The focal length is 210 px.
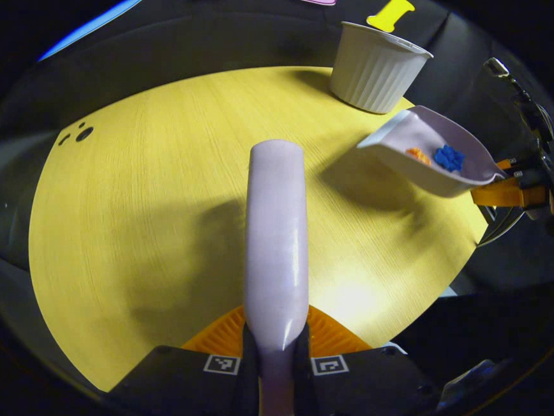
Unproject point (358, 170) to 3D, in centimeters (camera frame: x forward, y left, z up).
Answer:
(27.3, -11.7, 6.1)

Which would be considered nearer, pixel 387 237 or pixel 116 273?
pixel 116 273

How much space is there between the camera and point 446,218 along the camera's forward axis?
0.838 feet

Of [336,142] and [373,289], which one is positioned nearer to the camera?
[373,289]

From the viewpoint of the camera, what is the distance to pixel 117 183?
8.58 inches

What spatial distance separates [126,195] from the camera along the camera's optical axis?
212 mm

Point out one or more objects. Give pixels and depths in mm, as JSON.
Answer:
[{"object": "yellow worktop", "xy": [152, 203], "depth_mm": 211}, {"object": "small broom", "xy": [276, 235], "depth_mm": 114}]

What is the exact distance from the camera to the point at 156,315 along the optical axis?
0.504ft

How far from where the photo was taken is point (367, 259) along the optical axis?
0.210 meters

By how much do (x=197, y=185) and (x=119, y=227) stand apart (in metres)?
0.117

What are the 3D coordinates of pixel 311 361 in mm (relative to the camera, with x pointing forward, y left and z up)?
(64, -16, -76)

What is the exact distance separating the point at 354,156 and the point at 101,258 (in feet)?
1.251

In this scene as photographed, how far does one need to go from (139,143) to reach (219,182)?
17.0cm

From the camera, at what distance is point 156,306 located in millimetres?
158

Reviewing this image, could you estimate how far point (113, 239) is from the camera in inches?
7.20

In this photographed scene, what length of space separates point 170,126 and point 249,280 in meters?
0.306

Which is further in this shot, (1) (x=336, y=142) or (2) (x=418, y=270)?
(1) (x=336, y=142)

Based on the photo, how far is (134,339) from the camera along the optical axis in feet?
0.436
